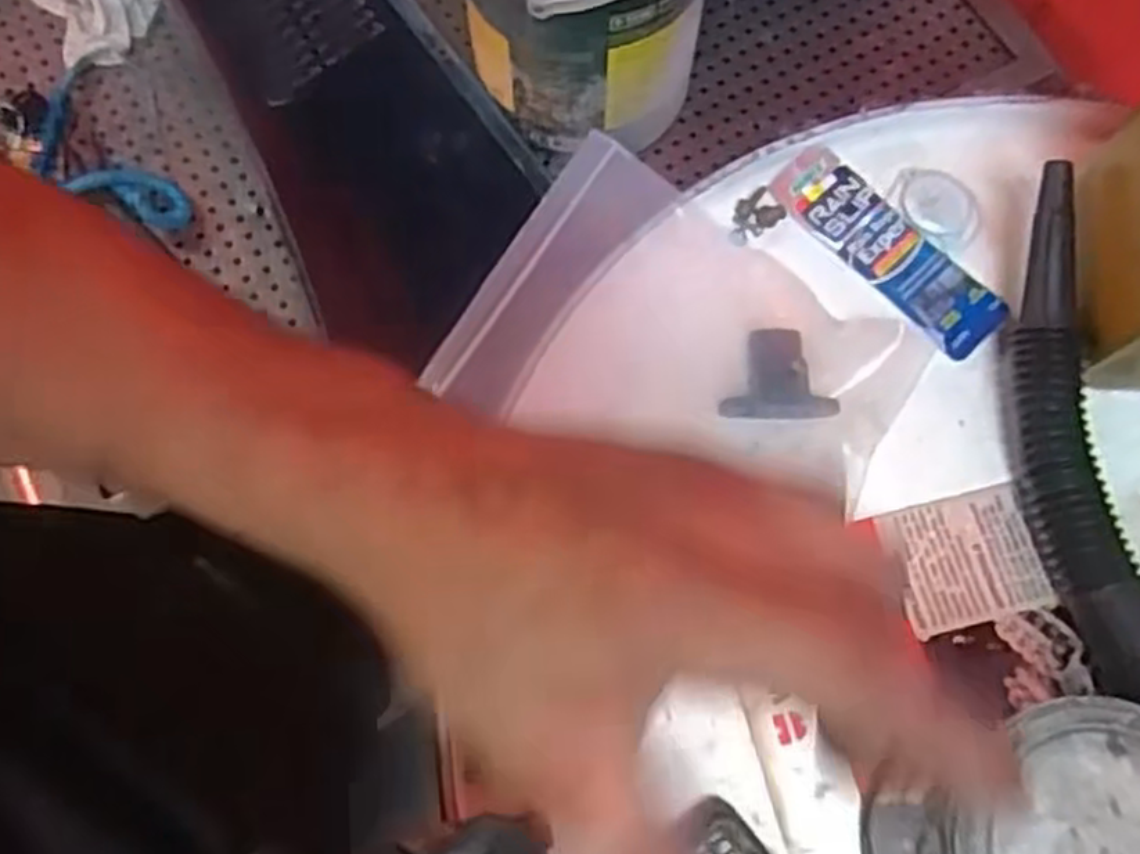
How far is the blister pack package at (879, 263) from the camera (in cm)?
51.9
